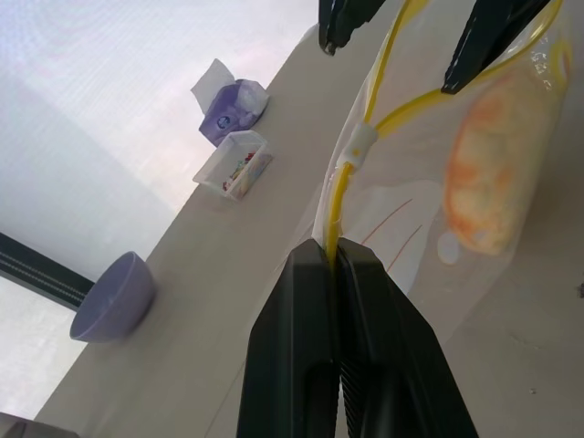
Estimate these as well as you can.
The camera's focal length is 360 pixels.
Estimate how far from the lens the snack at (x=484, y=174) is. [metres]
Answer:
0.179 metres.
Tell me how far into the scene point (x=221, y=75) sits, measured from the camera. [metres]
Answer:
Estimated at 0.642 metres.
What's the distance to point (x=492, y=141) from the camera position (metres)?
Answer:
Estimated at 0.174 metres.
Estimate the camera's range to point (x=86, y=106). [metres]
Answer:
It's 0.733 metres away.
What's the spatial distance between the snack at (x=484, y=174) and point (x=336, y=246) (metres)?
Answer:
Straight line: 0.129 metres.
